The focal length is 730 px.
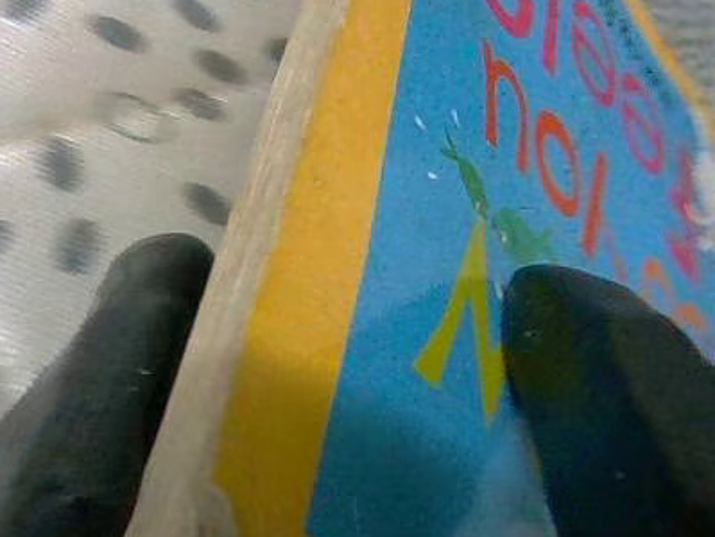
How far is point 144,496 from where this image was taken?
65mm

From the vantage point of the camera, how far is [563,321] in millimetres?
91

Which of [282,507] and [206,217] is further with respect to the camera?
[206,217]

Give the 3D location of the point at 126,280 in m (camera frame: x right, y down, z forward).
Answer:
(-0.028, 0.001, 0.086)

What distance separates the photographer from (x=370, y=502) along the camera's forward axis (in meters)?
0.080

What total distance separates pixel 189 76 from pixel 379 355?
6.1cm

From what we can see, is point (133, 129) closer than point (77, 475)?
No

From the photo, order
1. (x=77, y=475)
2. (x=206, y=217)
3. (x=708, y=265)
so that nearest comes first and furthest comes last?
1. (x=77, y=475)
2. (x=206, y=217)
3. (x=708, y=265)

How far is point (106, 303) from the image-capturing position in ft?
0.276

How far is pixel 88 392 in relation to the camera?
2.73 inches

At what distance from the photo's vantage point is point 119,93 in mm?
112

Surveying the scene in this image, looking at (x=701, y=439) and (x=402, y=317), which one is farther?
(x=402, y=317)

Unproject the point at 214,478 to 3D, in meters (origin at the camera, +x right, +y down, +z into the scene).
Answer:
(-0.013, 0.019, 0.065)

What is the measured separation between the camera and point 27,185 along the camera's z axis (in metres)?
0.103

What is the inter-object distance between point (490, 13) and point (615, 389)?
78 mm

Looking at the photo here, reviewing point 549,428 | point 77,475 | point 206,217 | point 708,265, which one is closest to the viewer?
point 77,475

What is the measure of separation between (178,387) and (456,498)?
0.039 meters

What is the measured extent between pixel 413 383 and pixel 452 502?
15 mm

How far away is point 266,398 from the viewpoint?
71mm

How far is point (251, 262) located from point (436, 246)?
0.112 feet

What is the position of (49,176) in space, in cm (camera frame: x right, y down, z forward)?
(-4.5, -1.4, 10.4)

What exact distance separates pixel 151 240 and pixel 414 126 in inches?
1.56

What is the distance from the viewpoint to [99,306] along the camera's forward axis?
0.279 ft
